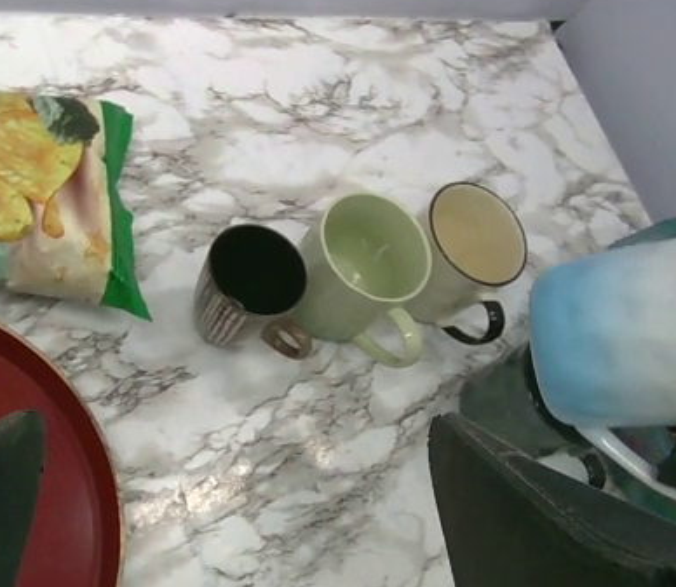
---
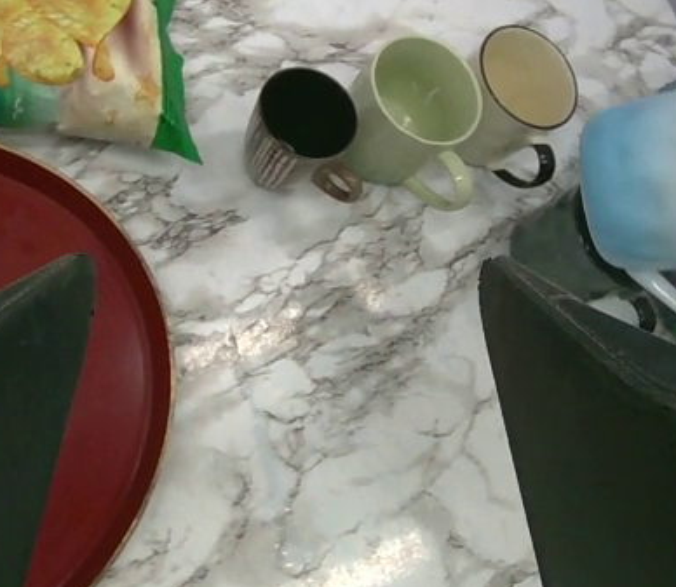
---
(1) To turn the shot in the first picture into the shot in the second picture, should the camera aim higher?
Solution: no
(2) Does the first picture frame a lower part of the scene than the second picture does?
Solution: no
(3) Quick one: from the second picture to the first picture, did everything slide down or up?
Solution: down
